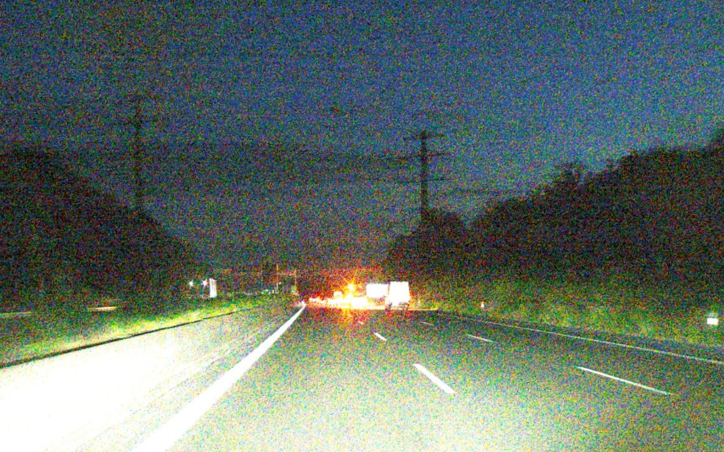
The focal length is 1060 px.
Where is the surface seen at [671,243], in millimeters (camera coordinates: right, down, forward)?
(14684, 810, 50503)

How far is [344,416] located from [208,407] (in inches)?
77.9

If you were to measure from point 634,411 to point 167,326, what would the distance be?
1003cm

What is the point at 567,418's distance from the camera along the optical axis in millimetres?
13012

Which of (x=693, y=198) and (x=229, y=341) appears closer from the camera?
(x=229, y=341)

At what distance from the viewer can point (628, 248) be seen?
63.8m

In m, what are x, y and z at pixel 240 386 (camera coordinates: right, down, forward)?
(-1.97, 2.48, 17.07)

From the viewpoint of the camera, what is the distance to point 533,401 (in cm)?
1502

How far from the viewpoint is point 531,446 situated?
421 inches

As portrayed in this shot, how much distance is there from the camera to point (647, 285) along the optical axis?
57.5 metres

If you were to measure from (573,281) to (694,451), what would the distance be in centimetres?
5901

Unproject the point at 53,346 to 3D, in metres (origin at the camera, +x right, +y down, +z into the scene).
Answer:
(-3.70, 1.38, 12.68)

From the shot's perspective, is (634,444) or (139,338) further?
(139,338)

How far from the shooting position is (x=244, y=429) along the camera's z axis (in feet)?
38.5

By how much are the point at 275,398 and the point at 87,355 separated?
3.17 meters

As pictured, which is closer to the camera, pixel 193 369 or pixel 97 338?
pixel 97 338

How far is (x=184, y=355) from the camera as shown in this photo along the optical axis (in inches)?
840

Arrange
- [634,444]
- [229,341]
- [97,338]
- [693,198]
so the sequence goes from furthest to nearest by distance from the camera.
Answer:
[693,198] → [229,341] → [97,338] → [634,444]

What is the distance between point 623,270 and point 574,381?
137ft

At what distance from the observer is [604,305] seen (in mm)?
48920

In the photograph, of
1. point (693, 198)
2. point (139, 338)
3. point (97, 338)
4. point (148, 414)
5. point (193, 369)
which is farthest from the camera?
point (693, 198)

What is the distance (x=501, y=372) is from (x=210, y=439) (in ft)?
33.5

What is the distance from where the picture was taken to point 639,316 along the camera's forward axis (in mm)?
43525
